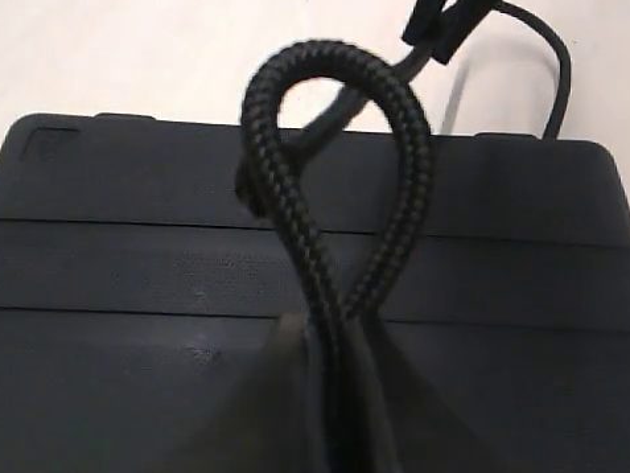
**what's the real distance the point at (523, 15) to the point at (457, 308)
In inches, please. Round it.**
11 in

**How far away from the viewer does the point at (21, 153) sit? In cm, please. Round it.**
27 cm

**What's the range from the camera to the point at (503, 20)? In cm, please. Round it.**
44 cm

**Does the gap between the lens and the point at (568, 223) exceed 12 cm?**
yes

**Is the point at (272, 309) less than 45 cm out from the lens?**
yes

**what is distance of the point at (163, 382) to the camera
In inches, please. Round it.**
9 in

